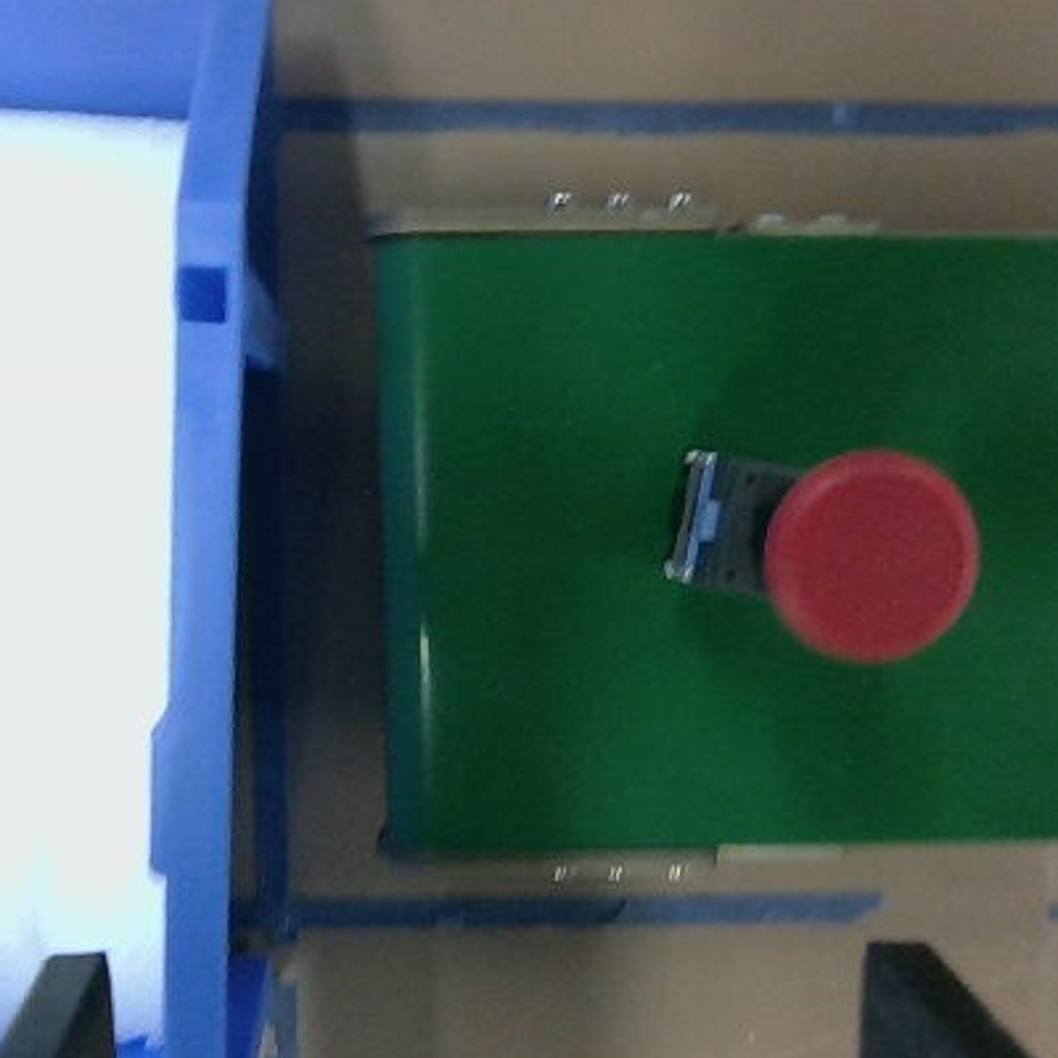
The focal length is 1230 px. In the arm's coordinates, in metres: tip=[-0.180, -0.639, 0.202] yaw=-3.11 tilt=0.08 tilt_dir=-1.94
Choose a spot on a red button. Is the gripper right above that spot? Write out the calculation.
Red button: at (871, 548)
Where the gripper would land: (421, 762)
Gap right in the picture ≈ 0.093 m
Gap up in the picture ≈ 0.050 m
Picture right, in the arm's axes = (cos(yaw), sin(yaw)) = (cos(-3.11), sin(-3.11)) = (-1.000, -0.032)
Picture up, in the arm's axes = (-sin(yaw), cos(yaw)) = (0.032, -1.000)
Move = gap right × picture right + gap up × picture up = 0.093 × (-1.000, -0.032) + 0.050 × (0.032, -1.000) = (-0.091, -0.053) m
New position = tip + move = (-0.180, -0.639) + (-0.091, -0.053) = (-0.271, -0.692) m
Length of the move = √((-0.091)² + (-0.053)²) = 0.105 m
Lined up (within 0.02 m)? 0.105 ≥ 0.02, so no
